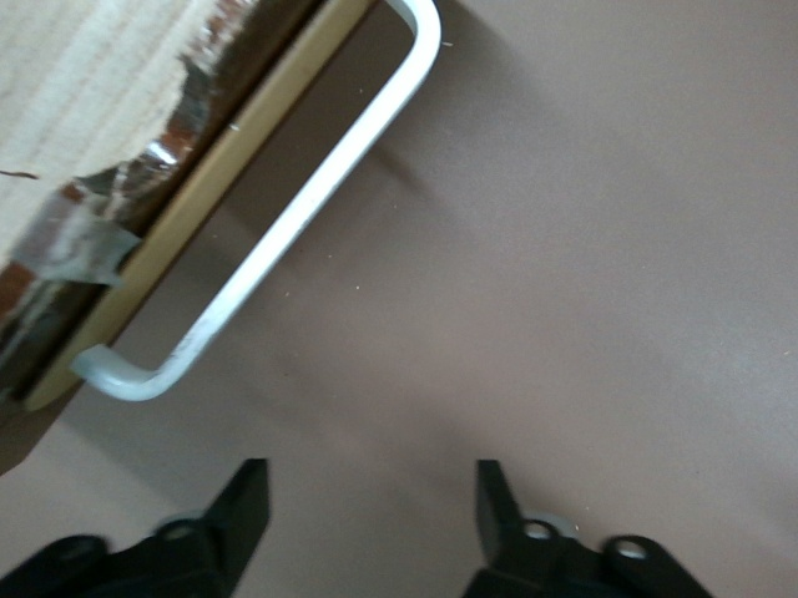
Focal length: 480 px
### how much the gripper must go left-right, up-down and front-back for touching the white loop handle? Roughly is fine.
Move the gripper 3 inches to the left, 2 inches up and 0 inches back.

